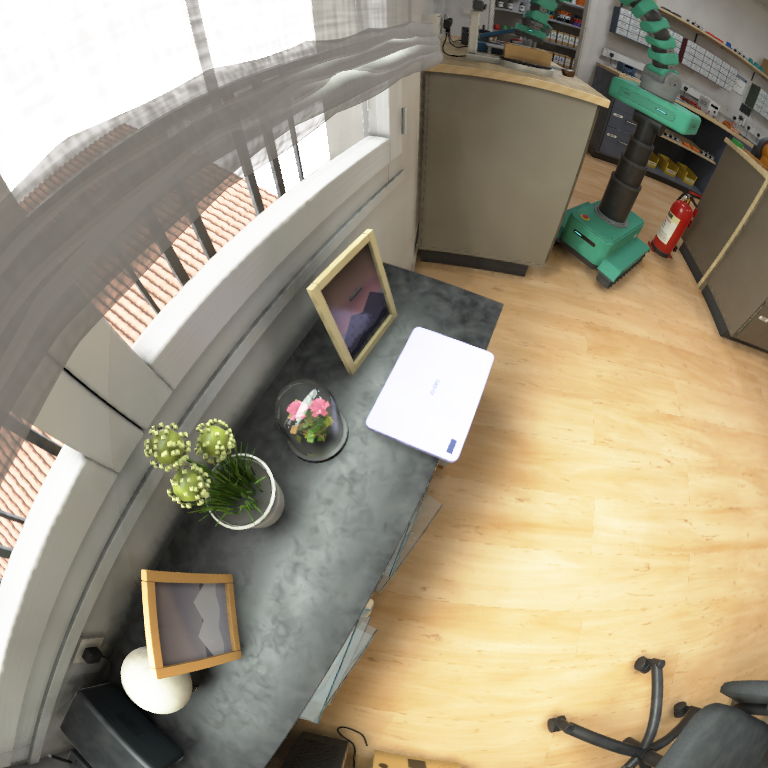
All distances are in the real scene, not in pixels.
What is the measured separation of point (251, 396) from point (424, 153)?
99.0 centimetres

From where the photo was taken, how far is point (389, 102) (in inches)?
25.86

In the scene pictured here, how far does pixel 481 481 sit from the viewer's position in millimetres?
1032

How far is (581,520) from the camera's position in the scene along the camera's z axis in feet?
3.104

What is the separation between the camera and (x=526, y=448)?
3.535 feet

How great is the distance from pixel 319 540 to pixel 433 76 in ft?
4.181

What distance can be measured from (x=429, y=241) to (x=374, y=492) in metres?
1.135

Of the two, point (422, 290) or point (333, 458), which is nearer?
point (333, 458)

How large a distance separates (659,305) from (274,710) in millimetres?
2143

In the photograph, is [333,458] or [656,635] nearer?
[333,458]

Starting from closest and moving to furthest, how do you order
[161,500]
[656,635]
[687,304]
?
[161,500]
[656,635]
[687,304]

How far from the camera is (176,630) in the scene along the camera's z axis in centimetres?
36.6

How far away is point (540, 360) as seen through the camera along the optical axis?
124.3cm

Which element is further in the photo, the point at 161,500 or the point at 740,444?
the point at 740,444

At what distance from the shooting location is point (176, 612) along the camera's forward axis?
1.259 ft

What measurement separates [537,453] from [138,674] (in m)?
1.189

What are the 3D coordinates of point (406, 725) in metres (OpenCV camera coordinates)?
(0.064, 0.975, 0.662)

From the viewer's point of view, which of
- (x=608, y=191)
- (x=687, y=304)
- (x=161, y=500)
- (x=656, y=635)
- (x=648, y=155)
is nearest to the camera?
(x=161, y=500)

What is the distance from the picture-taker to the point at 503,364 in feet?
4.059

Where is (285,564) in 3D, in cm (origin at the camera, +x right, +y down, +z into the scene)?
(-17.6, 32.2, 55.3)

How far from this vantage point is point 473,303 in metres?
0.833

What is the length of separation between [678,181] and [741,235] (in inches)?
70.38

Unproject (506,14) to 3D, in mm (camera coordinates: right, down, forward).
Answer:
(1784, -5381, 2820)
